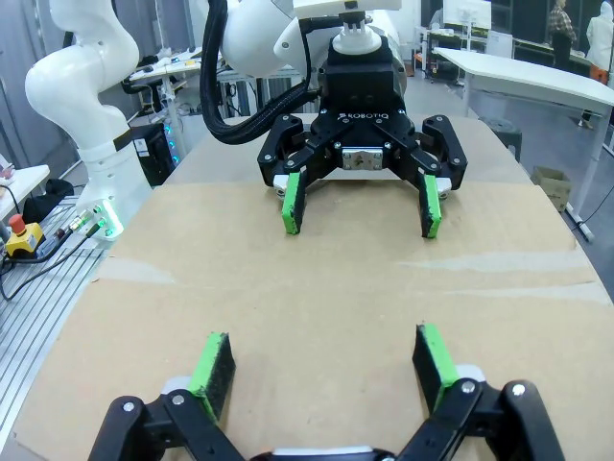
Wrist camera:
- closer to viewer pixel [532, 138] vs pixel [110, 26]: pixel [110, 26]
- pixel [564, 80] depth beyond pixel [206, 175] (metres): 0.61
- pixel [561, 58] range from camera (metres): 4.15
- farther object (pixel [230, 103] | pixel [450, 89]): pixel [450, 89]
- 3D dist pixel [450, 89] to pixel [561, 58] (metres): 2.92
